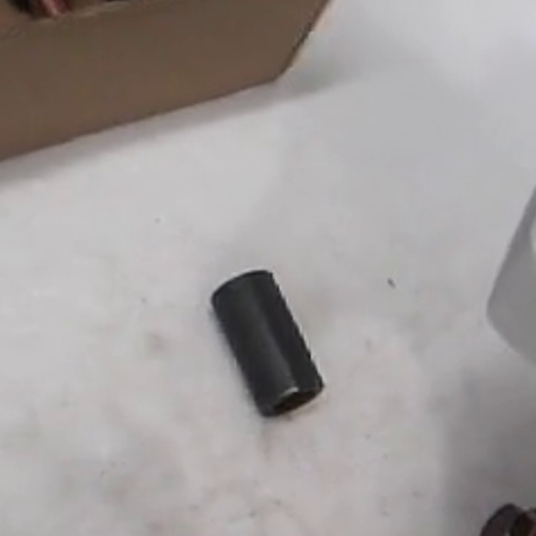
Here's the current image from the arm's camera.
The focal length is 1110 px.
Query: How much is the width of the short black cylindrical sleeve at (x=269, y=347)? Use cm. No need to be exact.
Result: I'd put it at 2cm.
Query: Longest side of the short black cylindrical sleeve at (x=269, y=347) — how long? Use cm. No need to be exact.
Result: It's 4cm long.
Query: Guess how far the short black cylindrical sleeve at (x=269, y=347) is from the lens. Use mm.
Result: Its depth is about 277mm.
